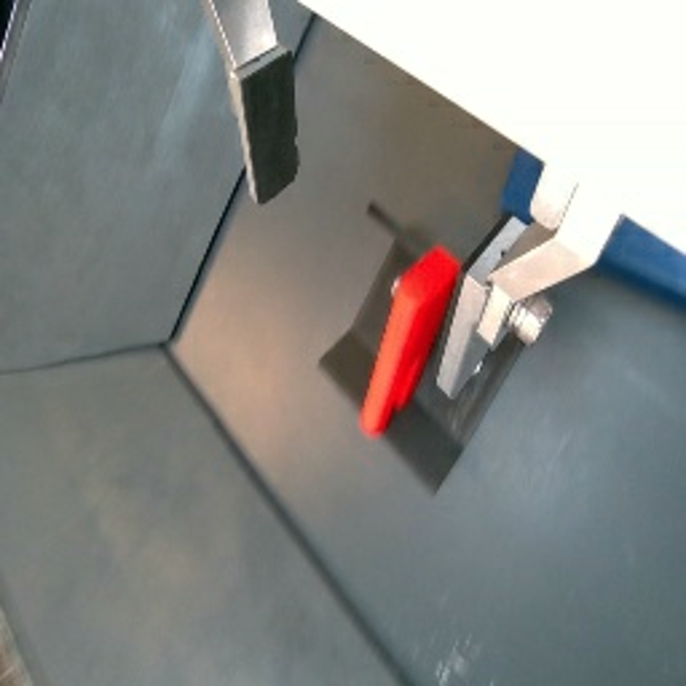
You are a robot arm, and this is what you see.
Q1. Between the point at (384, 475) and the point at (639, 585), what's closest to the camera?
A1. The point at (639, 585)

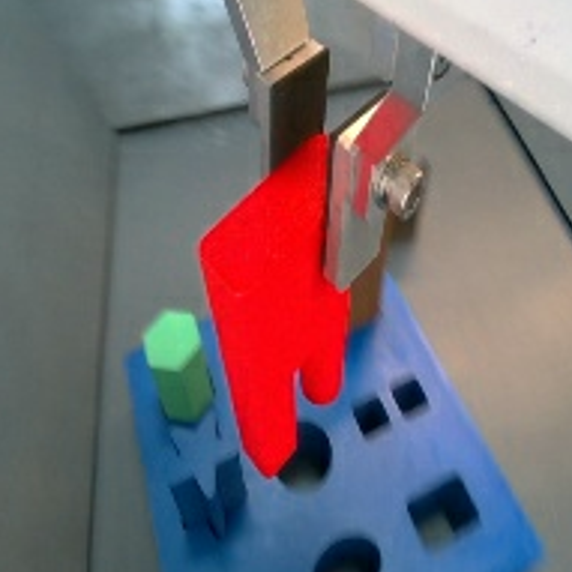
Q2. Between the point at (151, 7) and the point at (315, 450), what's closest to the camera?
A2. The point at (315, 450)

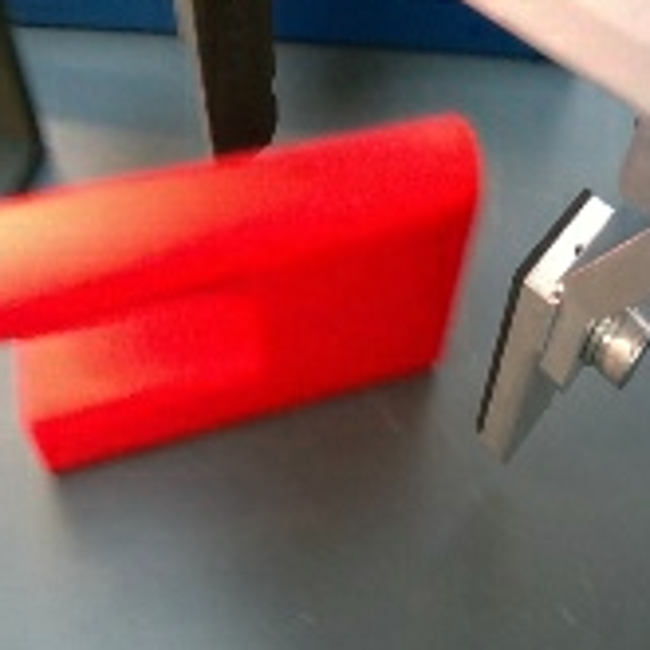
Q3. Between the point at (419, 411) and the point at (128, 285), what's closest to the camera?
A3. The point at (128, 285)

